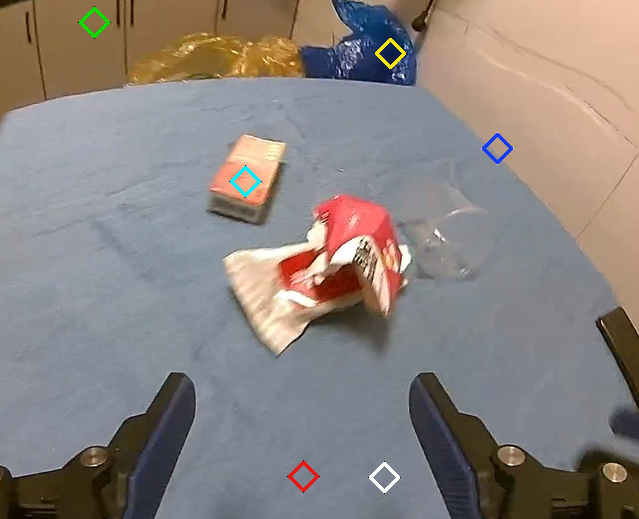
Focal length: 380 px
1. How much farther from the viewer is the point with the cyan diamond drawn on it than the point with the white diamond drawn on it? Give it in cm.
11.7 cm
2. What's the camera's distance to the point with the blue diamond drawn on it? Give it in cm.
68.3 cm
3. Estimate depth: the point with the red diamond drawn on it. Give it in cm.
19.7 cm
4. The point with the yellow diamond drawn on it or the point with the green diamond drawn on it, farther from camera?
the point with the green diamond drawn on it
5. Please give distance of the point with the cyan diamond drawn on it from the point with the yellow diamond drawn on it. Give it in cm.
71.0 cm
